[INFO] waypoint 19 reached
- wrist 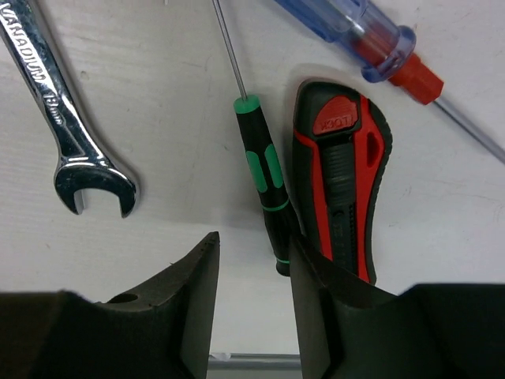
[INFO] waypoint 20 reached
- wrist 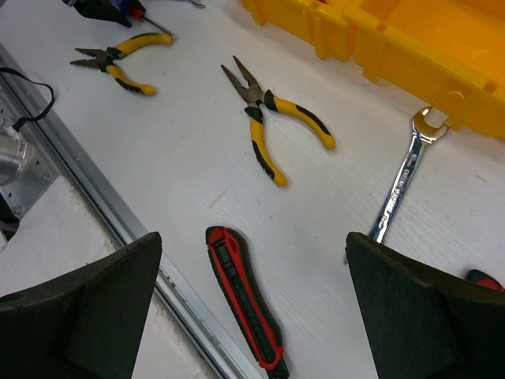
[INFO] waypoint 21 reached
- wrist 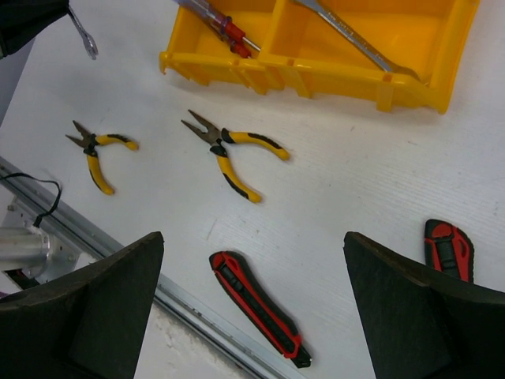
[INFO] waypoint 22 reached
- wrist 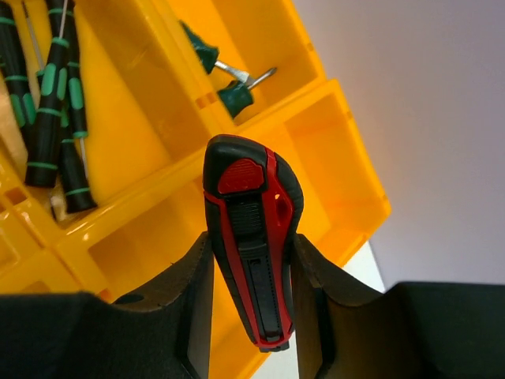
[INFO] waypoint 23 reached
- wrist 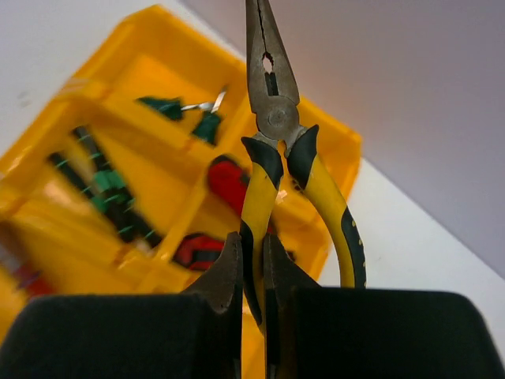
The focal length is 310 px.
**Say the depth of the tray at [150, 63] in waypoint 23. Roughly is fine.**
38 cm

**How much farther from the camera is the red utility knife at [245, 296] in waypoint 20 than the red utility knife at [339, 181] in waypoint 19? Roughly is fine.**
17 cm

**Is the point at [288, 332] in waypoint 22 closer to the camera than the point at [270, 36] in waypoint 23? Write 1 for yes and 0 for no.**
0

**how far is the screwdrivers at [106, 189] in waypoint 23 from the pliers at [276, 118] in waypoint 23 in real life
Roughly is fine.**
24 cm

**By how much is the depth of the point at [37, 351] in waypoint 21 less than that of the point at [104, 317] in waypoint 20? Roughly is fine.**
3 cm

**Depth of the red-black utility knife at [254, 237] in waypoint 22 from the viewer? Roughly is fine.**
12 cm

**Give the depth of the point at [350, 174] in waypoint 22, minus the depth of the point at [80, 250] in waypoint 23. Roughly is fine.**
5 cm

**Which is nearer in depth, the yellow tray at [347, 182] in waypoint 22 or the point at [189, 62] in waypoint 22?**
the point at [189, 62] in waypoint 22

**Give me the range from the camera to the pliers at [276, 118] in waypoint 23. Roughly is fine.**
13 cm

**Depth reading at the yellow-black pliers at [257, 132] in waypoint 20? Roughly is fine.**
33 cm

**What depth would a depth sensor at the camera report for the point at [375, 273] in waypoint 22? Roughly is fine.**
40 cm

